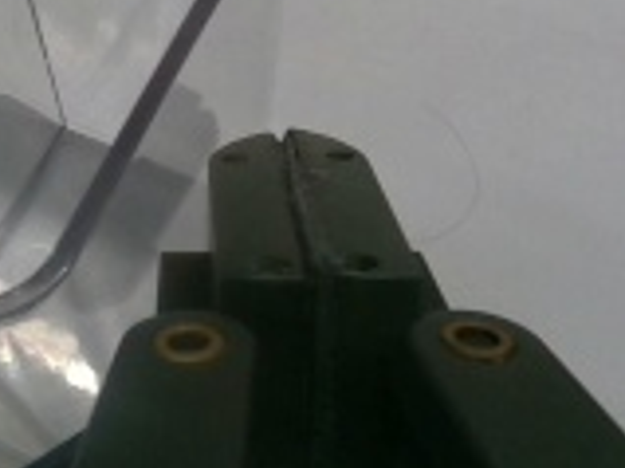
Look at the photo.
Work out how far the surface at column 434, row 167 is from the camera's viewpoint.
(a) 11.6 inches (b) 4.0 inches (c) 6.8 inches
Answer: (c)
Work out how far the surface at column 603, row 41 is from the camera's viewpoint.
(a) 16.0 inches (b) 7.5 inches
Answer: (b)
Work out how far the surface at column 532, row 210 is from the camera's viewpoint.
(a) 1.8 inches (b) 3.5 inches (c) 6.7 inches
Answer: (c)
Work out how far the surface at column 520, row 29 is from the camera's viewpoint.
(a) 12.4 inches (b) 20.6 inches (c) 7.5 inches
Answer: (c)
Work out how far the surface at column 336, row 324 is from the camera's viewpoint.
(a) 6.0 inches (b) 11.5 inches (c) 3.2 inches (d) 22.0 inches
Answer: (c)
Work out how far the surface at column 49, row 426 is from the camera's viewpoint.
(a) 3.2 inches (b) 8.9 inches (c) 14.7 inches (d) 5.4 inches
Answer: (d)
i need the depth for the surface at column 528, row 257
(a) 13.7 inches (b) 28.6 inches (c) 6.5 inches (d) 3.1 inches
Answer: (c)
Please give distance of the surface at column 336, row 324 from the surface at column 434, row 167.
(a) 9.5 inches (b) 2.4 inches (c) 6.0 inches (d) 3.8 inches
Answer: (d)
